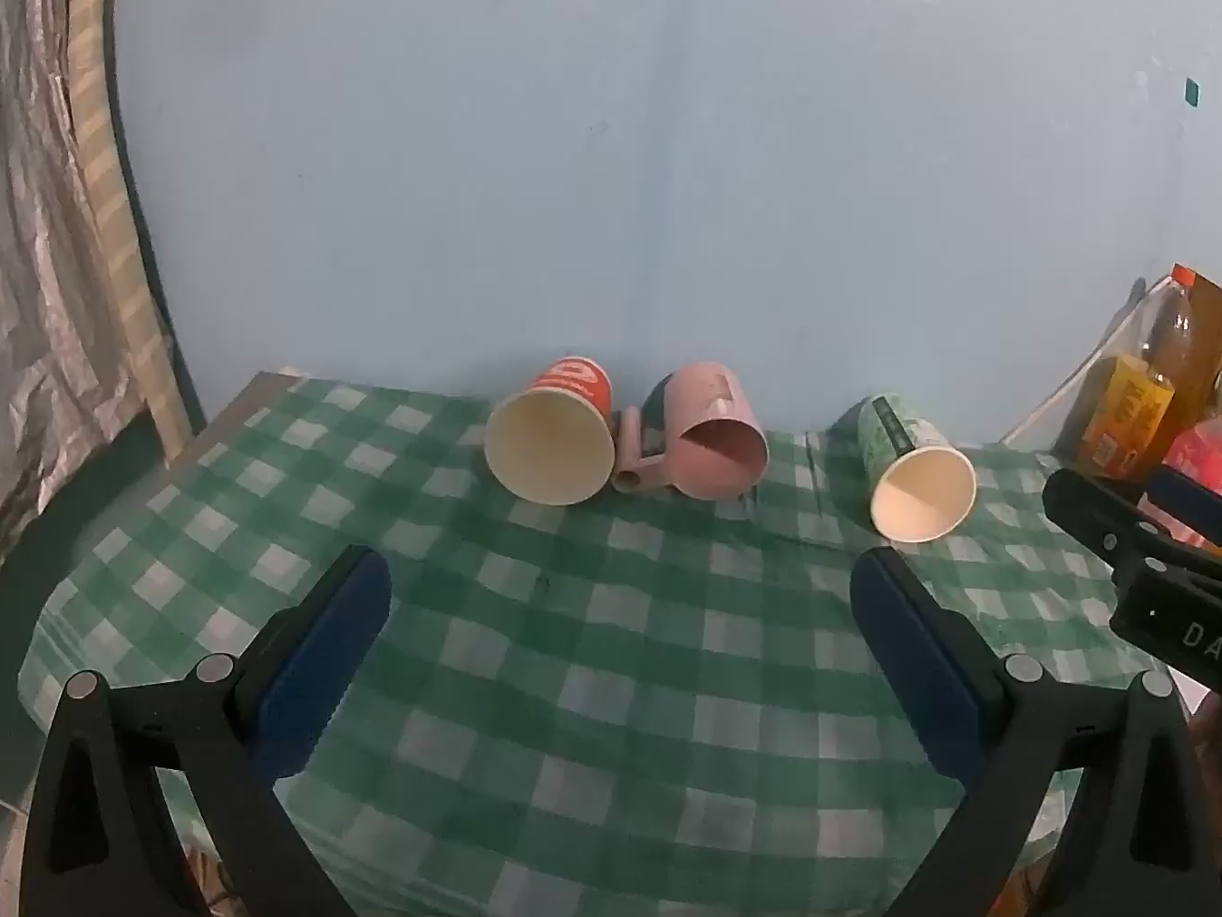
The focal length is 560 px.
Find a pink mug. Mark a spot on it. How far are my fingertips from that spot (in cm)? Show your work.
Where the fingertips would meet: pixel (615, 531), depth: about 13.1 cm
Pink mug: pixel (713, 456), depth: about 42.2 cm
Forward = object depth - fingertip depth = 42.2 - 13.1 = 29.1 cm
Right of the fingertips: about 7.5 cm
Down from the fingertips: about 1.9 cm
Total distance = sqrt(forward^2 + right^2 + down^2) = sqrt(29.1^2 + 7.5^2 + 1.9^2) = 30.1 cm
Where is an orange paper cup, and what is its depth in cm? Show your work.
Pixel: (547, 440)
Opposite edges: (485, 436), (610, 428)
Size in pixels = sqrt((610 - 485)^2 + (436 - 428)^2) = 125 px
Real size: about 8.5 cm
Distance = focal length * real size / size in pixels = 560 * 8.5 / 125 = 38.1 cm
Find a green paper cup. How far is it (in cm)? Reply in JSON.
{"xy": [920, 481], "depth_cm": 41.2}
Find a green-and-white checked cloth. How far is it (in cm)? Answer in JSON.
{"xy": [613, 714], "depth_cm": 25.0}
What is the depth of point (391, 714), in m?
0.228
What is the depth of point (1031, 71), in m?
0.322
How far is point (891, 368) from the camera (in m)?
0.474
